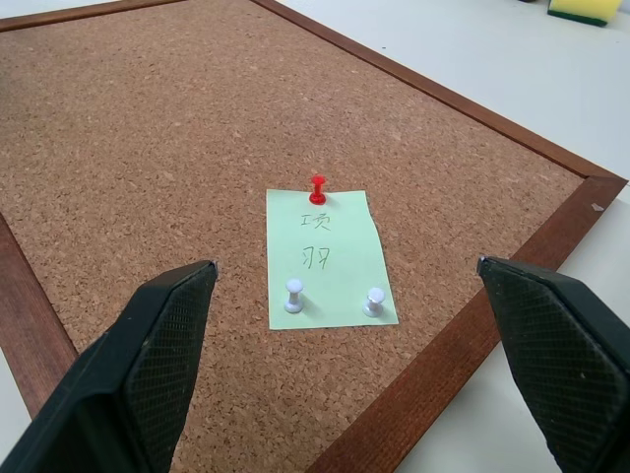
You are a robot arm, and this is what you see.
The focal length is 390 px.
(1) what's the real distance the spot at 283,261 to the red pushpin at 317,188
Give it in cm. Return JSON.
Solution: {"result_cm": 4.4}
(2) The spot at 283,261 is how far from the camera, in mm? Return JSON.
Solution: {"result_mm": 166}
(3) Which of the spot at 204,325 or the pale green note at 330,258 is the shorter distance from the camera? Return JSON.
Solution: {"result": "spot at 204,325"}
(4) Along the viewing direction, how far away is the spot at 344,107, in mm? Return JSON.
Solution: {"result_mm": 253}
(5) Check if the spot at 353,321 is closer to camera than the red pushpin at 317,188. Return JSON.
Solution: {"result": true}
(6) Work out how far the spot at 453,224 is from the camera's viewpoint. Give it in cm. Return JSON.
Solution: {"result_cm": 19.1}
